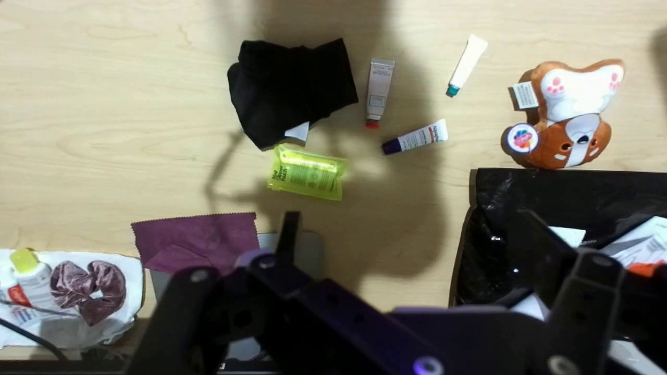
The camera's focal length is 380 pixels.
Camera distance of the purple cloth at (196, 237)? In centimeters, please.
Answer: 51.7
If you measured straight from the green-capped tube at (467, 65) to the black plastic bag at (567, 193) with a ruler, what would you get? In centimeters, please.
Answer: 22.3
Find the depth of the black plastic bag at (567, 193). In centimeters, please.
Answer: 50.9
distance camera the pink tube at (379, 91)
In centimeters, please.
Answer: 45.0
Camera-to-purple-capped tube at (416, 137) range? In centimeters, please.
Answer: 47.4
